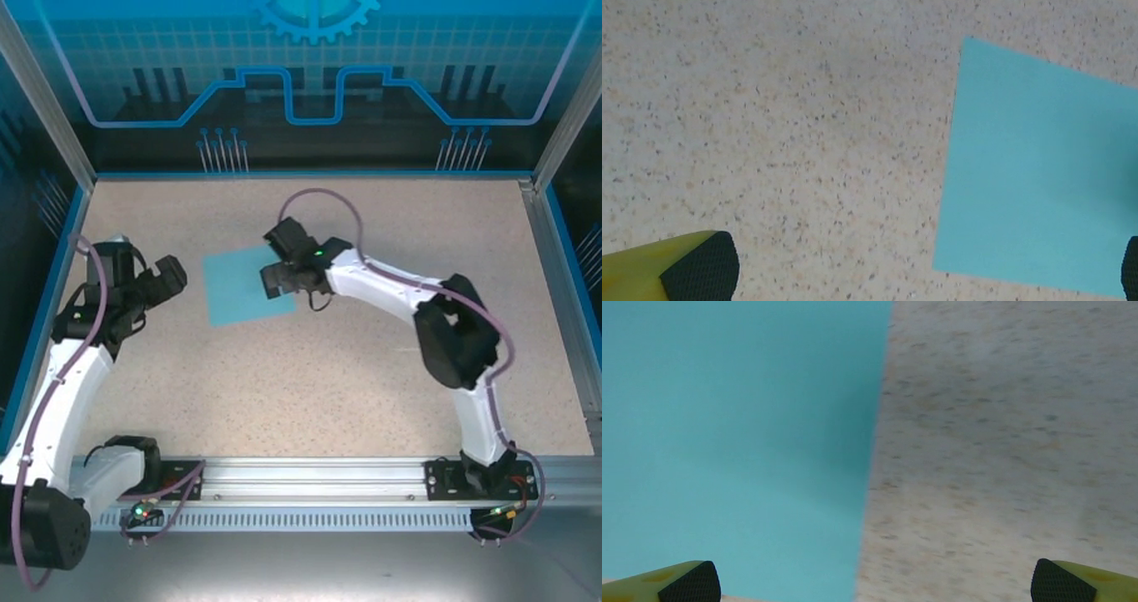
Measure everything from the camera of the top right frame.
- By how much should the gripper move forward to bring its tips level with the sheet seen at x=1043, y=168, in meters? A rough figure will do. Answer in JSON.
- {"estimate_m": 0.21}
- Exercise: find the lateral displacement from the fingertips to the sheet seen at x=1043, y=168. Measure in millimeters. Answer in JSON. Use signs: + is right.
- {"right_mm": 94}
